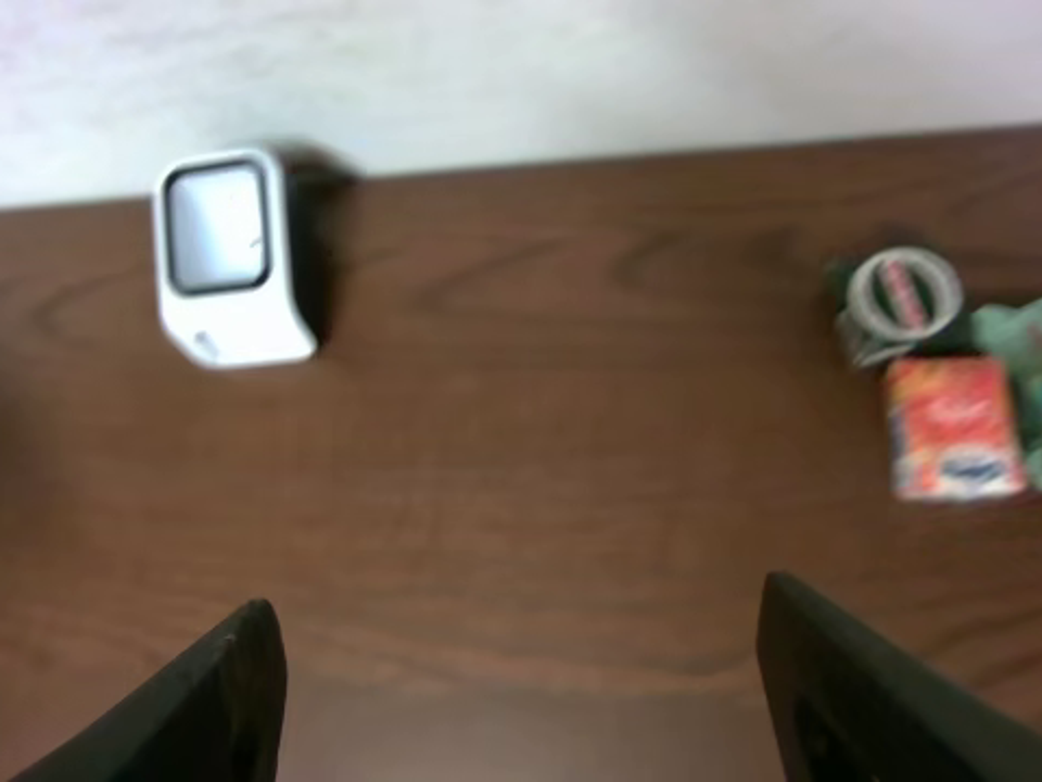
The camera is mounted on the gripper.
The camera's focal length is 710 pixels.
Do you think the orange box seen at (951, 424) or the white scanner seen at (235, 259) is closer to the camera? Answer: orange box
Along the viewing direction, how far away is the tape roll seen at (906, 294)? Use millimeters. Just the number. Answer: 400
